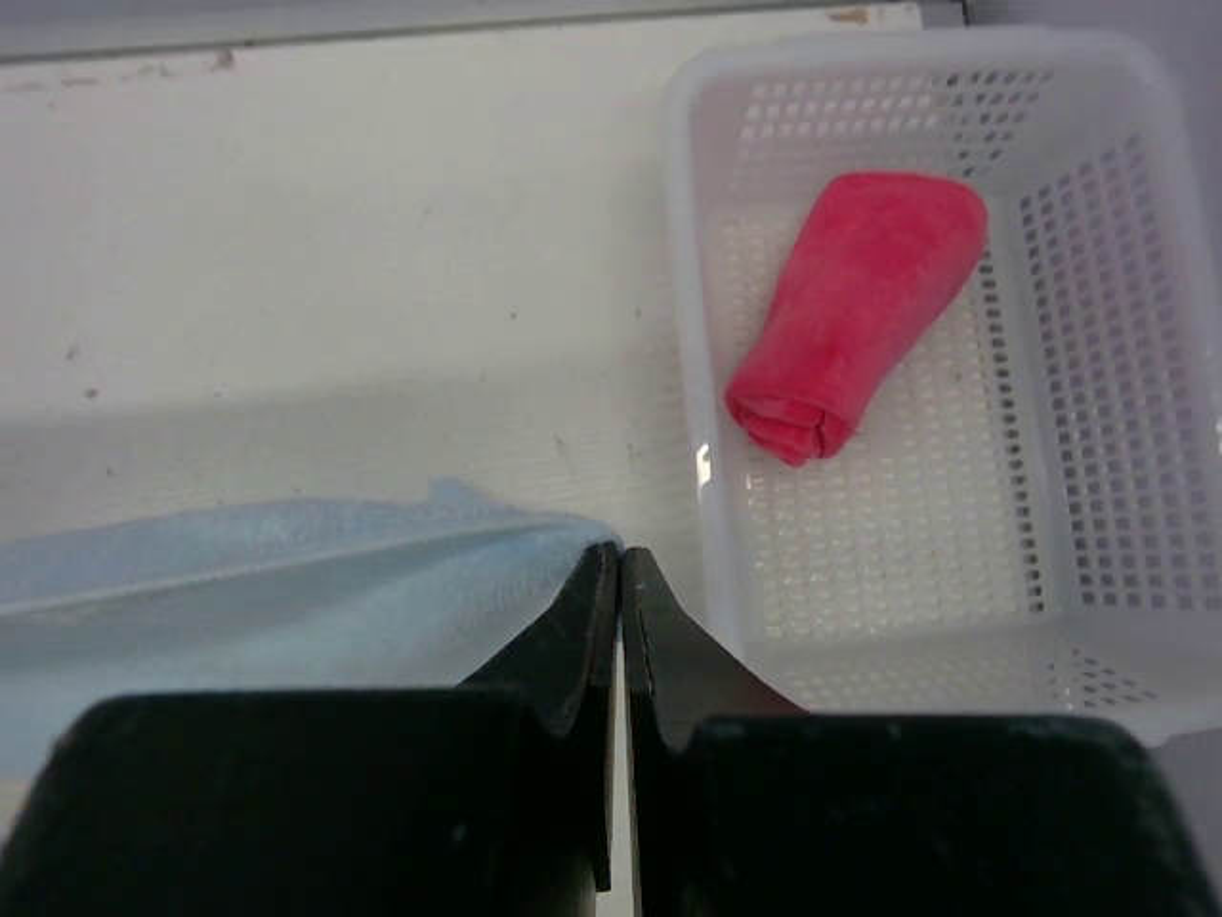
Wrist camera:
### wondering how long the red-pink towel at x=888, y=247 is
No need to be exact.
I'd put the red-pink towel at x=888, y=247 at 17 cm.

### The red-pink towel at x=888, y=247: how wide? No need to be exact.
Somewhere near 8 cm.

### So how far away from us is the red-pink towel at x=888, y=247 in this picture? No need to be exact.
39 cm, roughly.

